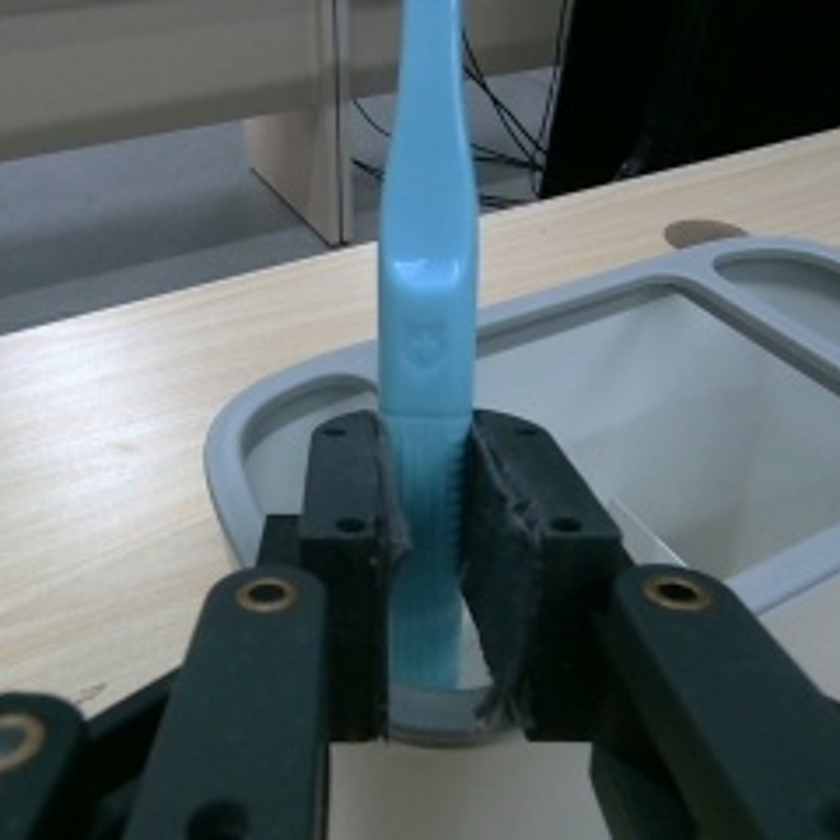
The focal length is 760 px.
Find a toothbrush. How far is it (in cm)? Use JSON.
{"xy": [428, 208], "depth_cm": 9.5}
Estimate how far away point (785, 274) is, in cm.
16.9
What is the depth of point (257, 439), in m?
0.130
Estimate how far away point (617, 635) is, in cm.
6.9
